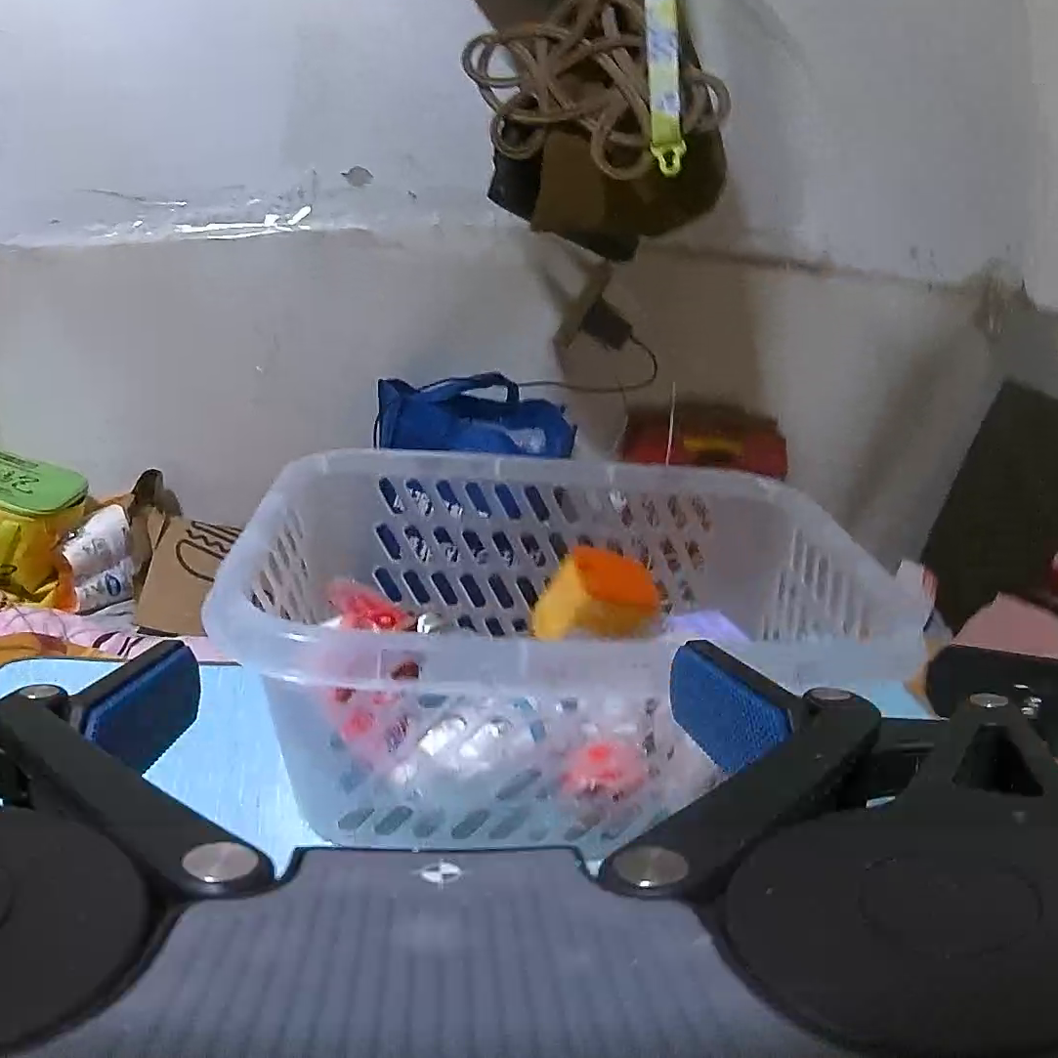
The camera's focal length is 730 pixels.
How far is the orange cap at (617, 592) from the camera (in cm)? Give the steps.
True size ~ 5.5 cm
Edges: (543, 592), (659, 592)
Size in the image = 659 - 543 = 116 px
Distance from the camera = focal length * true size / size in the image = 730 * 5.5 / 116 = 34.6 cm
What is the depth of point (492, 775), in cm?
26.2
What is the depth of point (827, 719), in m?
0.086
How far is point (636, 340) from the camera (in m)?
1.001
